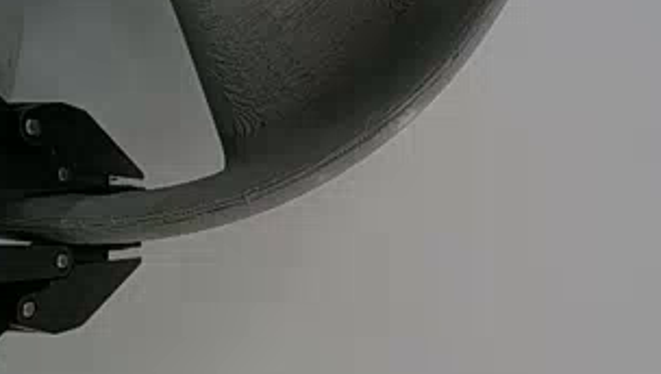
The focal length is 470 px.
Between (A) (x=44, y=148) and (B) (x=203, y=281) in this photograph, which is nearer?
(A) (x=44, y=148)

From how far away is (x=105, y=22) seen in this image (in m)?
0.213

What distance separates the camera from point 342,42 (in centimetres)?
15.6

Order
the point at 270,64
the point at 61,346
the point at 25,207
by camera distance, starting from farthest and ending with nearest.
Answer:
the point at 61,346, the point at 270,64, the point at 25,207

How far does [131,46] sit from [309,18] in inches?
4.03

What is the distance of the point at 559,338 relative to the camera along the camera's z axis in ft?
0.784

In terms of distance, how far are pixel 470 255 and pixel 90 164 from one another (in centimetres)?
17.6

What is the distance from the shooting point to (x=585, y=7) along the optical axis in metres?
0.238

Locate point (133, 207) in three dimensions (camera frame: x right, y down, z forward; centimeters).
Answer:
(-5.2, 0.6, 12.3)

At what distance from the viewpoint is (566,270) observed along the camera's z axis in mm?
239

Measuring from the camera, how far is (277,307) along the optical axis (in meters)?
0.223

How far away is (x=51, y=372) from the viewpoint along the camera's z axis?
0.696ft

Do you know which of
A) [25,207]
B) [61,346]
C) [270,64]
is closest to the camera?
[25,207]

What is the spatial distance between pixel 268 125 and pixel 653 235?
215 mm

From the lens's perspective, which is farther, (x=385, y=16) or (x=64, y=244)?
(x=385, y=16)

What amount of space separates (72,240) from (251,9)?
88 mm

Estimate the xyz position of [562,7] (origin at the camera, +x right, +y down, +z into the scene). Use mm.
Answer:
(114, -88, 237)

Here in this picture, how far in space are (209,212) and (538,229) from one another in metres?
0.178

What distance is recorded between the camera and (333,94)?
15.4cm

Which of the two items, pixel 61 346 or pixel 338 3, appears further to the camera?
pixel 61 346

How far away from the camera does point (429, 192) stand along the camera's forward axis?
0.231 m

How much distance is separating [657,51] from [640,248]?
102 millimetres

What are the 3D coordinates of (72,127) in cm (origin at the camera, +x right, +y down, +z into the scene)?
(-6.8, -1.6, 12.4)
